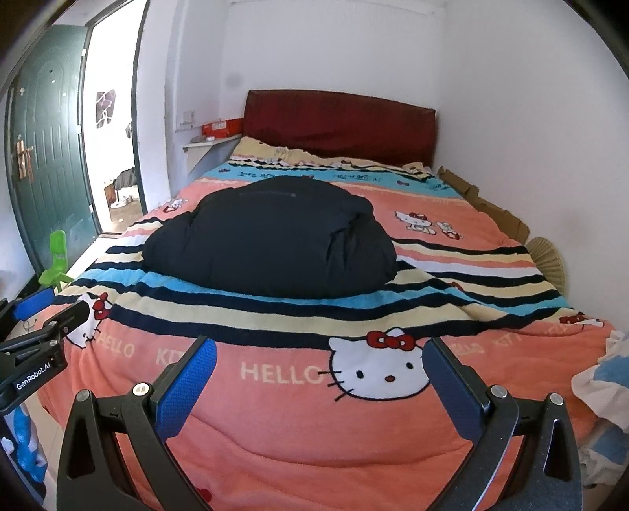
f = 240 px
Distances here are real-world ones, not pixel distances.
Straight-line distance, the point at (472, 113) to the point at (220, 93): 1.88 meters.
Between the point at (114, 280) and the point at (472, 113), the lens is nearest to the point at (114, 280).
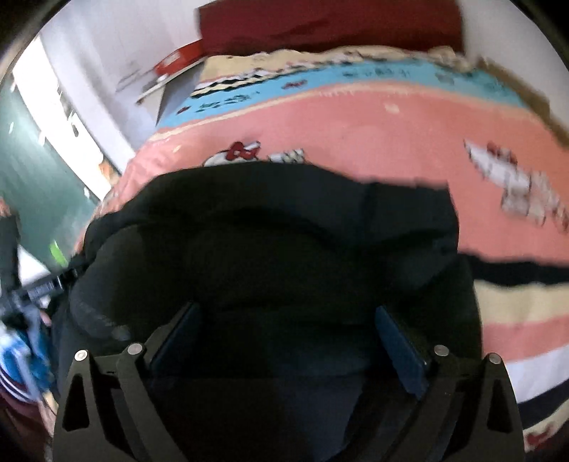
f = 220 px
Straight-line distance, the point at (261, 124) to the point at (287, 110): 0.08 meters.
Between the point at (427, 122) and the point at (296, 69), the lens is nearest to the point at (427, 122).
